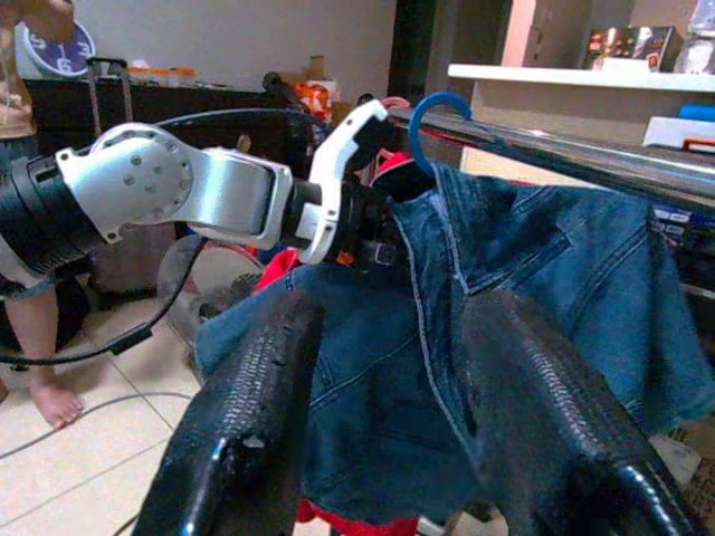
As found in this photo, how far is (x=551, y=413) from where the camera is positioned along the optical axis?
0.211ft

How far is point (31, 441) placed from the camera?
3.598ft

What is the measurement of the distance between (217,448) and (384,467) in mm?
403

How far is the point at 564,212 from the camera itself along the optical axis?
1.214 ft

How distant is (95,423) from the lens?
1160mm

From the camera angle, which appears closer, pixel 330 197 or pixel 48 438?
pixel 330 197

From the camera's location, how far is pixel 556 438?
0.06 meters

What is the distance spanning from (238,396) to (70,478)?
4.037 ft

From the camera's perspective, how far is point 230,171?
0.28 metres

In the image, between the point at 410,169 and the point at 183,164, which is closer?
the point at 183,164

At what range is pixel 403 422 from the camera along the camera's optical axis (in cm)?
40.4

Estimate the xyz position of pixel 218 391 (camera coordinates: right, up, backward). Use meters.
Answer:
(-0.020, -0.018, -0.064)

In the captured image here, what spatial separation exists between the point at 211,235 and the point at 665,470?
0.926ft

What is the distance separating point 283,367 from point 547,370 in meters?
0.04

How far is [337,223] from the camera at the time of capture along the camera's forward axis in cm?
31.1

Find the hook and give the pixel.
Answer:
(416,136)

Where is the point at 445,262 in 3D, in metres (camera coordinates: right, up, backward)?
(0.067, 0.000, -0.344)

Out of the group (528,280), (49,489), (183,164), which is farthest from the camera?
(49,489)
